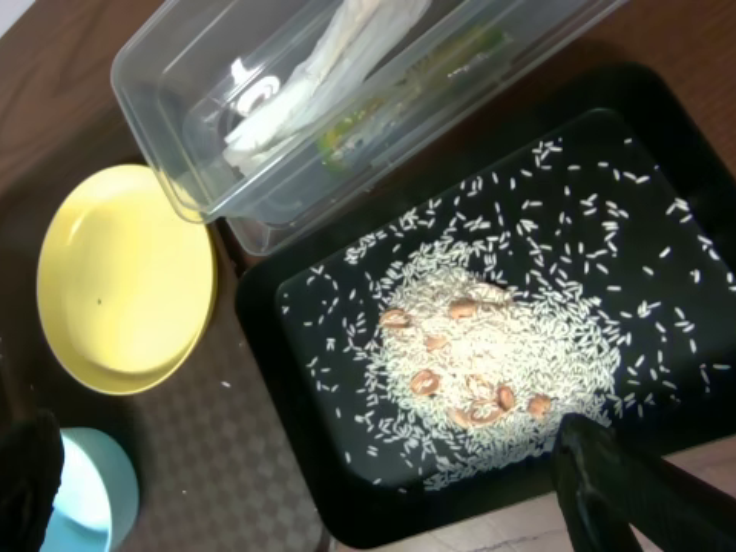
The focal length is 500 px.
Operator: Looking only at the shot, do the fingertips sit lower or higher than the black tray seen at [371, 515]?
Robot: higher
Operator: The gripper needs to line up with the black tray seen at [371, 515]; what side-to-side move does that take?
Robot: right: 4.5 centimeters
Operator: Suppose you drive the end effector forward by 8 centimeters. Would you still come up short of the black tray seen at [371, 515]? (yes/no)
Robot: yes
